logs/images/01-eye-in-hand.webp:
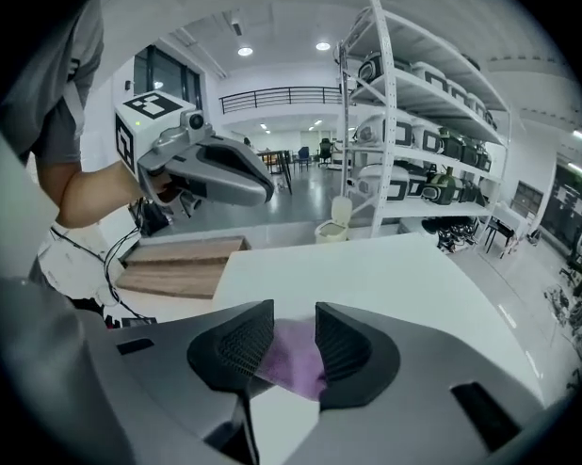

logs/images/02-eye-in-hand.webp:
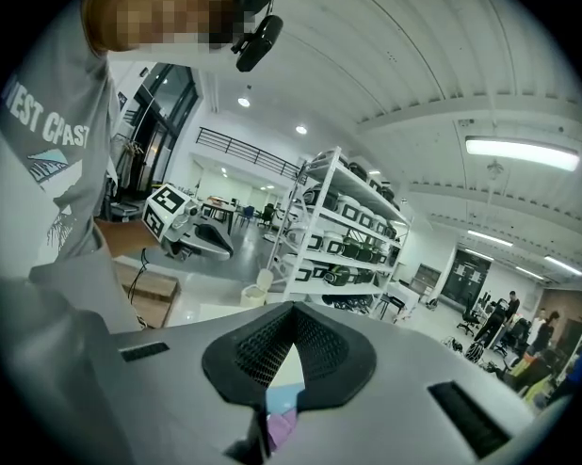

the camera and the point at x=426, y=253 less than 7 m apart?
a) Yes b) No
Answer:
a) Yes
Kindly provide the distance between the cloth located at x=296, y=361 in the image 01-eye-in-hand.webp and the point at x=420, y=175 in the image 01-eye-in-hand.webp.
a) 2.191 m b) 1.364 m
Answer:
b) 1.364 m
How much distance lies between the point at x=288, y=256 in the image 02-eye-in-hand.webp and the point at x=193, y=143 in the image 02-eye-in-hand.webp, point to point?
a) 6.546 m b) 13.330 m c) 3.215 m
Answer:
a) 6.546 m
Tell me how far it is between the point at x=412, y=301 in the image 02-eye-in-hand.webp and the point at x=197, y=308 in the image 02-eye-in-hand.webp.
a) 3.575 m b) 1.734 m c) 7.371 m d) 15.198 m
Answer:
a) 3.575 m
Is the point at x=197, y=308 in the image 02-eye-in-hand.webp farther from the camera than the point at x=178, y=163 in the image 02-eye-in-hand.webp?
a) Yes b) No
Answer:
b) No
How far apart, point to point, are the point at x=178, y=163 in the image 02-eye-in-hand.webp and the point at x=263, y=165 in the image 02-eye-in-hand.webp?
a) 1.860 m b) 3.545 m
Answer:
b) 3.545 m
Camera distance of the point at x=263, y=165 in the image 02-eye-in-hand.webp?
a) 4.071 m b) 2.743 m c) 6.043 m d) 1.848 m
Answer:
c) 6.043 m
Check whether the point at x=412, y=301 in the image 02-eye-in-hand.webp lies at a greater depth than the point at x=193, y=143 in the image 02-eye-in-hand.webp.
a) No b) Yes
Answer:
a) No
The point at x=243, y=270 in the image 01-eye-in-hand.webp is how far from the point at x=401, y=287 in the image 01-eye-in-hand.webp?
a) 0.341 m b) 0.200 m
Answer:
a) 0.341 m
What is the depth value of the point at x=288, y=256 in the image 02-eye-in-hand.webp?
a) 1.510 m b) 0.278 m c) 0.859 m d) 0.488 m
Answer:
a) 1.510 m
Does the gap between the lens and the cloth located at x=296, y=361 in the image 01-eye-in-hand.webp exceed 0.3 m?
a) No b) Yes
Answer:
a) No
